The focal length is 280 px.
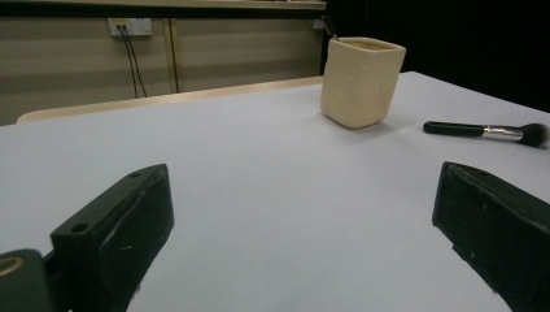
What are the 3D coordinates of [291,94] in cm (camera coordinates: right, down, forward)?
(2.8, -11.0, 50.1)

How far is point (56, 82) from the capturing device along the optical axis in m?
1.20

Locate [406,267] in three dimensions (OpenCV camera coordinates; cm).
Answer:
(9.8, 8.2, 20.8)

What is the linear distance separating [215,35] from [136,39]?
39.4 cm

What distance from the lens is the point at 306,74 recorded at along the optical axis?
191.9cm

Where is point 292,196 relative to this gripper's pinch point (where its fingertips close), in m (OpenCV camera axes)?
(0.007, 0.031, 0.154)

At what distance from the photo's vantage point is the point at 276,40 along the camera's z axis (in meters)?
1.69

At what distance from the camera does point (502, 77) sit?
0.89 metres

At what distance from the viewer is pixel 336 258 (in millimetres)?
211

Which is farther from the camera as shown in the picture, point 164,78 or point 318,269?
point 164,78

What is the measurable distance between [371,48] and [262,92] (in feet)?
0.63

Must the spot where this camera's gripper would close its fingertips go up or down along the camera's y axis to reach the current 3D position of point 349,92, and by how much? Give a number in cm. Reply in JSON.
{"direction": "up", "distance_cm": 9.1}

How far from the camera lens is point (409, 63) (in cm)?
120.5

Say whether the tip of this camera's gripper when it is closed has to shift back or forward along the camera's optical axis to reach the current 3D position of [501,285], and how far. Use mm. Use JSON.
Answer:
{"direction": "back", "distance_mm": 45}

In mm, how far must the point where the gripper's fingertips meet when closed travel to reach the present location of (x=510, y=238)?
67

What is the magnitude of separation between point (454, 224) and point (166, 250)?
188 mm

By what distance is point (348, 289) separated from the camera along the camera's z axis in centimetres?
19.0

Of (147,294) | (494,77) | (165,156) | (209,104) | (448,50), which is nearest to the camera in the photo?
(147,294)

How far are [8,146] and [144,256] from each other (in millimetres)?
351

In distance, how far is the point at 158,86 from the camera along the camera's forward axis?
4.775 ft

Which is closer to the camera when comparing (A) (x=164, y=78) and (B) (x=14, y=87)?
(B) (x=14, y=87)

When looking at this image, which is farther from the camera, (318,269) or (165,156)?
(165,156)

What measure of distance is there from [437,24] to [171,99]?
104.8 centimetres

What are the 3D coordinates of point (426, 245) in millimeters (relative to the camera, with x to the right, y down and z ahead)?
(122, 72, 227)

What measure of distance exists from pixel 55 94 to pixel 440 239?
1516mm

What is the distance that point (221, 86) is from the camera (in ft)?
5.41

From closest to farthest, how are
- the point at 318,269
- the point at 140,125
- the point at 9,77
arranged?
1. the point at 318,269
2. the point at 140,125
3. the point at 9,77
